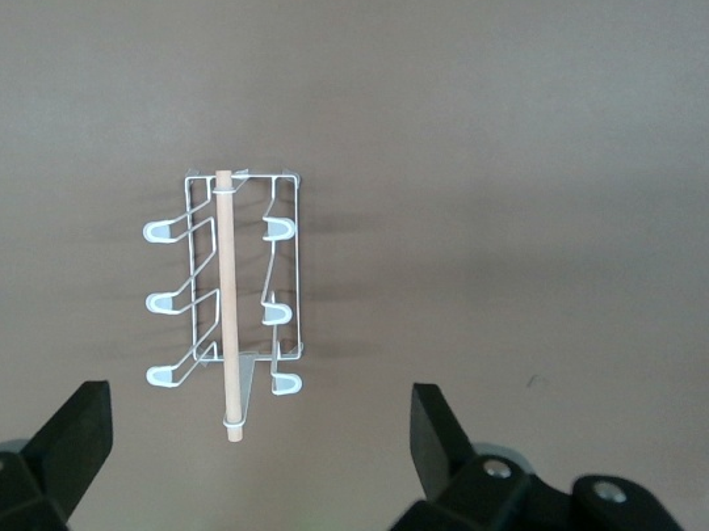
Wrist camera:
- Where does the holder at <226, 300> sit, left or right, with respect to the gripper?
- Left.
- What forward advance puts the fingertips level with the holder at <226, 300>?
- ~28.1 centimetres.
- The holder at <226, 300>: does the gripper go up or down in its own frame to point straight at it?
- Down.
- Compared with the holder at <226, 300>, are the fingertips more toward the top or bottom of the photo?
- Bottom.
